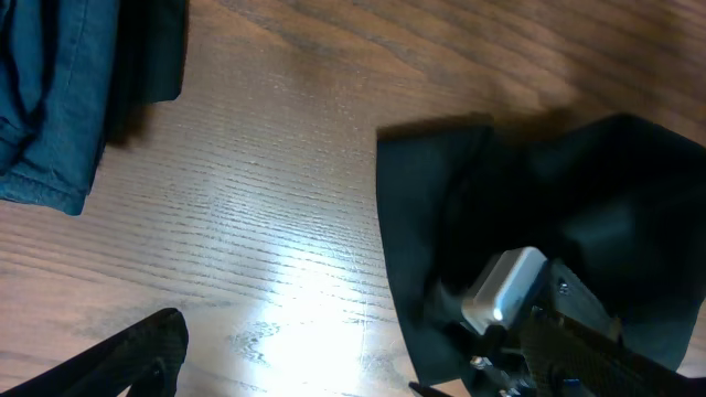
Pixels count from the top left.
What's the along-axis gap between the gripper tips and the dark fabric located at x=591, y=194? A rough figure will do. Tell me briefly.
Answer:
Roughly 0.14m ahead of the tips.
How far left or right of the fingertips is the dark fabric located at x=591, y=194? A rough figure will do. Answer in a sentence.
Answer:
That's 0.16m right.
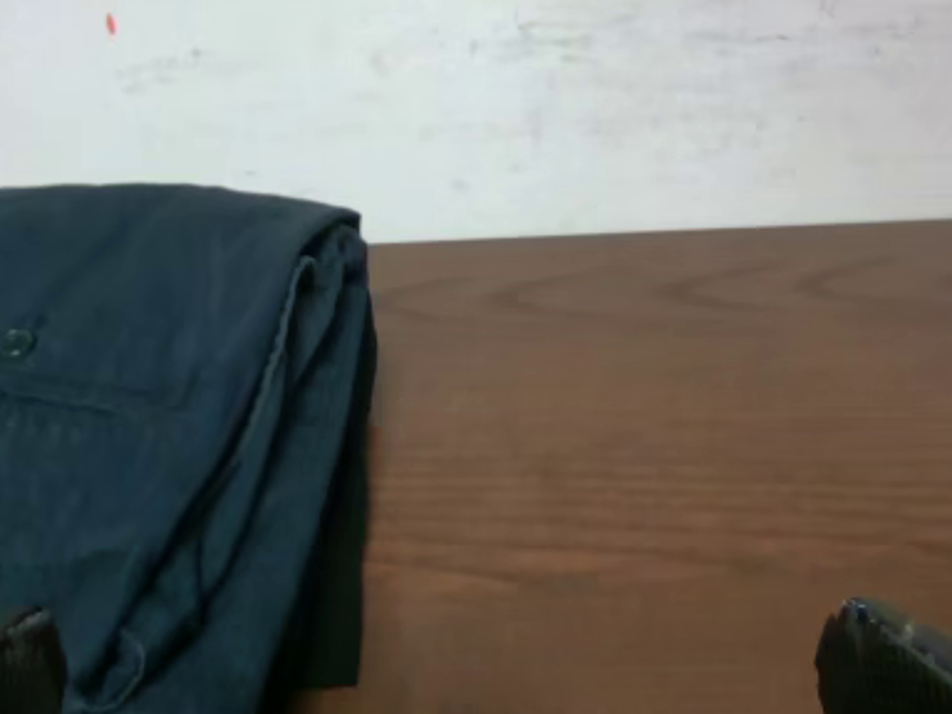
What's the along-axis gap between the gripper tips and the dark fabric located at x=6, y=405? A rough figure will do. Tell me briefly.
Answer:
Roughly 0.16m ahead of the tips.
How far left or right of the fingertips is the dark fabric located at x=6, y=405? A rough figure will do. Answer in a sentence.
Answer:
That's 0.15m left.
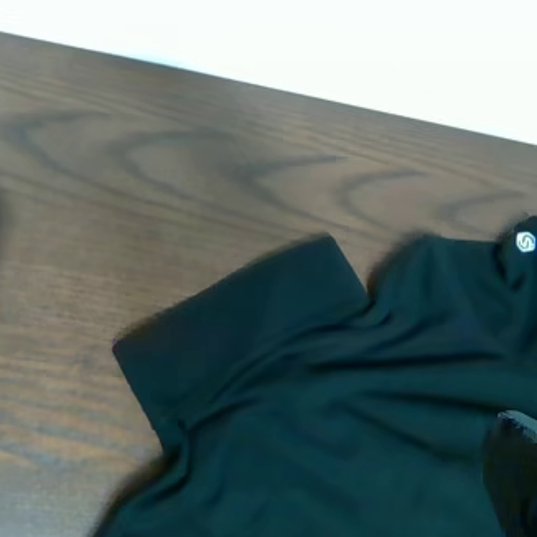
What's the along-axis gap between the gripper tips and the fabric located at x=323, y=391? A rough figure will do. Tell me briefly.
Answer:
Roughly 0.26m ahead of the tips.
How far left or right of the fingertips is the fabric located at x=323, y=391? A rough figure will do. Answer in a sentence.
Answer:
That's 0.07m right.
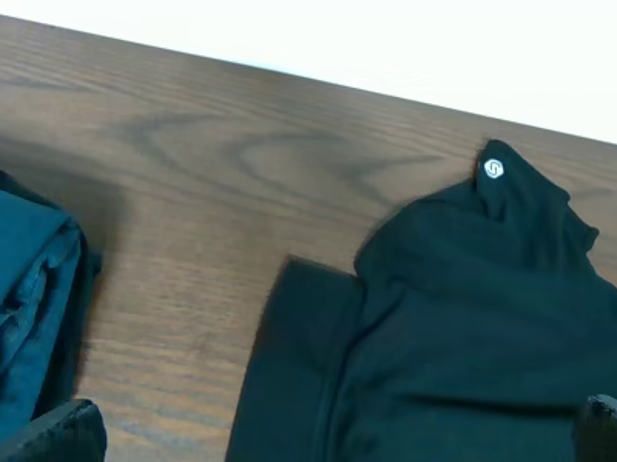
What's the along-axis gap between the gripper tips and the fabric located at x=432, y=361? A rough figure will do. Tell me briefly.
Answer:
Roughly 0.27m ahead of the tips.
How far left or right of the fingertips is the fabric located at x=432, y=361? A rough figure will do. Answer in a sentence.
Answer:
That's 0.08m right.
